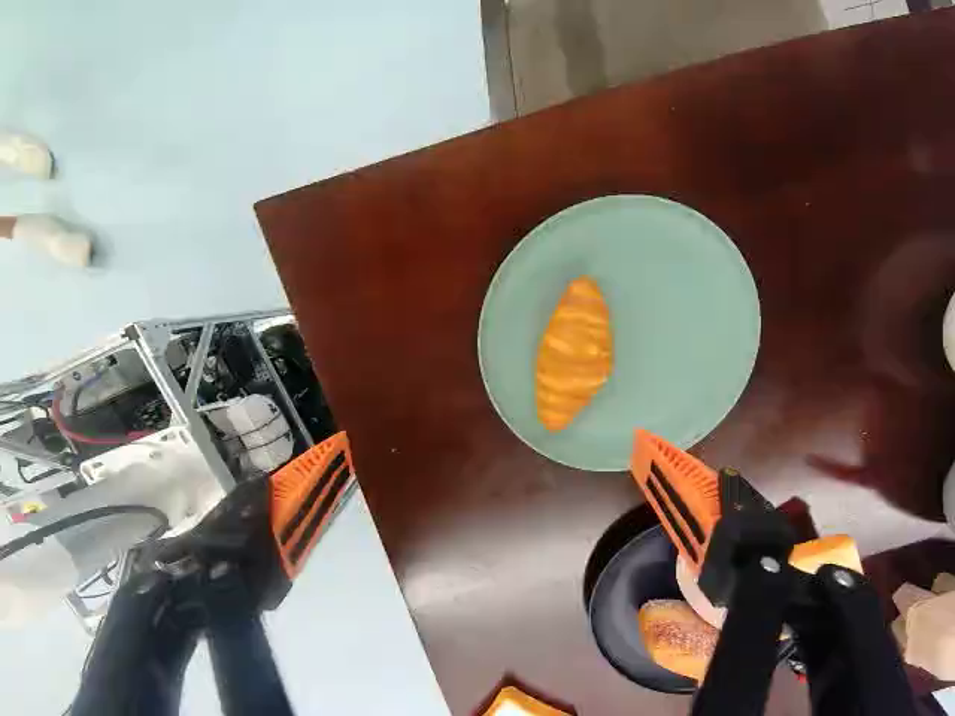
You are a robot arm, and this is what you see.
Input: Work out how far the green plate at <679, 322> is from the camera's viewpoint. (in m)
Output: 0.334
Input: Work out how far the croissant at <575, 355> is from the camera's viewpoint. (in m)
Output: 0.308
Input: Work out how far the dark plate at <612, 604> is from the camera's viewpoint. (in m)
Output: 0.414
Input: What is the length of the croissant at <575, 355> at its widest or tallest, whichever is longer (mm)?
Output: 125
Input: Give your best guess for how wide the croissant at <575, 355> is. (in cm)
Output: 6.6
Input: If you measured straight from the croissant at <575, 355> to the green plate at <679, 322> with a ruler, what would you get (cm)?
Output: 11.2
